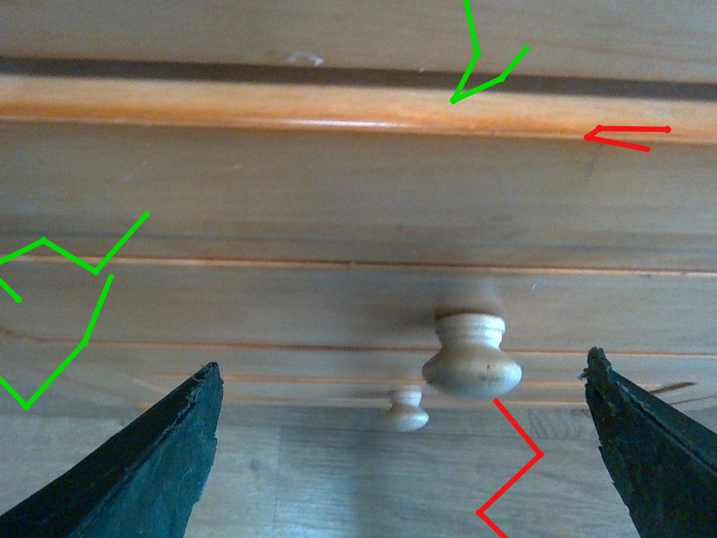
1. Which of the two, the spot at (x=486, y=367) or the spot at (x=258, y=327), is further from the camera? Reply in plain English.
the spot at (x=258, y=327)
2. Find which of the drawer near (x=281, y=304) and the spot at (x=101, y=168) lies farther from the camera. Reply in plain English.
The drawer near (x=281, y=304) is further.
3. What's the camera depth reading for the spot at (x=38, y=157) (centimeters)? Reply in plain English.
6 centimeters from the camera.
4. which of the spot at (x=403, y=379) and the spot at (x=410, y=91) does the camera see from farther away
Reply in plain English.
It's the spot at (x=403, y=379).
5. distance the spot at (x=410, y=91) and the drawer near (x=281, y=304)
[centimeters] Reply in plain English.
Estimated: 6 centimeters.
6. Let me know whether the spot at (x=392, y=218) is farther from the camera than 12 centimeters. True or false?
false
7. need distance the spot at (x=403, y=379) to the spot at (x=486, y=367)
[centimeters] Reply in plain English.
I'd say 12 centimeters.
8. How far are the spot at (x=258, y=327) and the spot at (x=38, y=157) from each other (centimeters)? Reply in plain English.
It comes to 7 centimeters.
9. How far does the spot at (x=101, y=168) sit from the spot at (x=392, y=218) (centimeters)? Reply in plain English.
Around 4 centimeters.
